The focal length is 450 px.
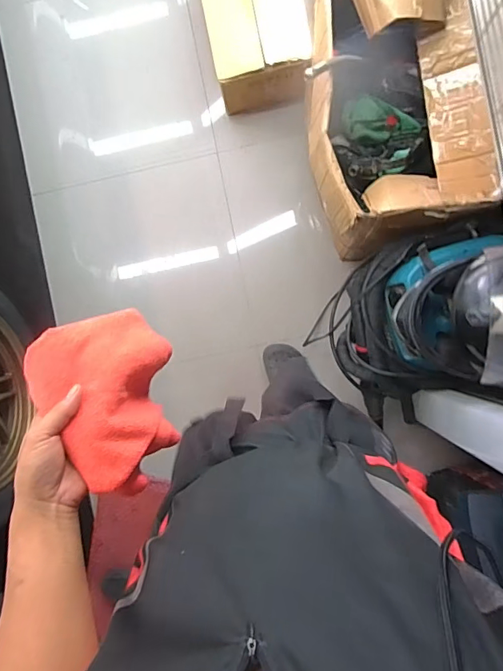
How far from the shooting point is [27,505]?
0.432 metres

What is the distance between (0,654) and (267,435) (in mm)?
340

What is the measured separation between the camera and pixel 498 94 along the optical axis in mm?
601

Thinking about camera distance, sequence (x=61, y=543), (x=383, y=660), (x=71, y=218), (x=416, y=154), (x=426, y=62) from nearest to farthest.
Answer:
1. (x=383, y=660)
2. (x=61, y=543)
3. (x=426, y=62)
4. (x=416, y=154)
5. (x=71, y=218)

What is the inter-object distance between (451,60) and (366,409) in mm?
818

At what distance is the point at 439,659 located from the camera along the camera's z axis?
0.210m

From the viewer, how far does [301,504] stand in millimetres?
355

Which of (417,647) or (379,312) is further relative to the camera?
(379,312)

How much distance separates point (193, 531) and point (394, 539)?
0.159m

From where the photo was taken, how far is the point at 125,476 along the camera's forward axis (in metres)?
0.472

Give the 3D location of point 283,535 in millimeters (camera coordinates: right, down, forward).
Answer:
(23, 142, 321)

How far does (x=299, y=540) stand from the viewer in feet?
1.029

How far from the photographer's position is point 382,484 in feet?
1.352

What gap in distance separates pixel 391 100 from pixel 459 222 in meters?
0.389

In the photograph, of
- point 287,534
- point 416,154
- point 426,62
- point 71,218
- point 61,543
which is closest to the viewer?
point 287,534

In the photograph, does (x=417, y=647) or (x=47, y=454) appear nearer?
(x=417, y=647)

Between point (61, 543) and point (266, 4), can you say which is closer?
point (61, 543)

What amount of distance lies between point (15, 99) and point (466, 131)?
4.282ft

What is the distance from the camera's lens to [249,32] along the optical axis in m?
1.161

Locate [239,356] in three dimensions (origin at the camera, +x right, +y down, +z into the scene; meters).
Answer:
(-0.035, 0.063, 1.364)

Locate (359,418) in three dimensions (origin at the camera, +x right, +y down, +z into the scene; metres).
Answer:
(0.140, 0.107, 0.586)

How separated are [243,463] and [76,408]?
0.597 feet

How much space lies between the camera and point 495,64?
1.981 ft
